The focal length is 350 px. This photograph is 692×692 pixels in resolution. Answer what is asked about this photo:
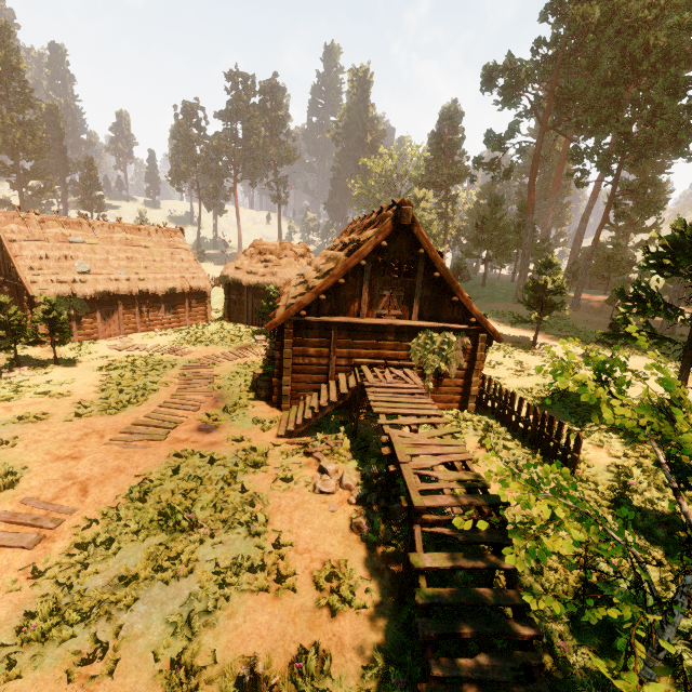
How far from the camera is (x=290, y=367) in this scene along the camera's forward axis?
513 inches

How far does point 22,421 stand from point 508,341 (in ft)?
88.0

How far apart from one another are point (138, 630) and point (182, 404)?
8.69 m

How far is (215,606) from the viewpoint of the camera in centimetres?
593

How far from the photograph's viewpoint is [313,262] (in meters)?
21.5

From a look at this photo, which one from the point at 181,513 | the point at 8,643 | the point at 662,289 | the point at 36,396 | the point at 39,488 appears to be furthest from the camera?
the point at 662,289

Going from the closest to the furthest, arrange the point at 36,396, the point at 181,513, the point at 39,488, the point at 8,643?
the point at 8,643 → the point at 181,513 → the point at 39,488 → the point at 36,396

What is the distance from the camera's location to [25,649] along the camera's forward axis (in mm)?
5168

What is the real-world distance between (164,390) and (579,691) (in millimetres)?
14783

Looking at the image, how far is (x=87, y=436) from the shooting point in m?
10.8

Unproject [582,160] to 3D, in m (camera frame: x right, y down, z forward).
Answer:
(20.74, -16.28, 30.38)

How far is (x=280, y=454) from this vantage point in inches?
404

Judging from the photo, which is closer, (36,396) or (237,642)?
(237,642)

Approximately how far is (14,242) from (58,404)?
1509cm

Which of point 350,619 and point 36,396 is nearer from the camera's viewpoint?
point 350,619

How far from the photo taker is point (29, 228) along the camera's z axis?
71.2 ft

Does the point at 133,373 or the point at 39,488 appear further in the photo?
the point at 133,373

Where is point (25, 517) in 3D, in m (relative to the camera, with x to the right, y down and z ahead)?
(-6.88, 3.68, 7.43)

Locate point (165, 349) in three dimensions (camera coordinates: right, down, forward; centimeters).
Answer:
(-1113, 23, 2139)

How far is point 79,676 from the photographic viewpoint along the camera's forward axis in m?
4.92

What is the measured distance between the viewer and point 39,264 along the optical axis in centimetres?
2092

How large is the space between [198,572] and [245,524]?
1.30 meters

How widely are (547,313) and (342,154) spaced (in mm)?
71053
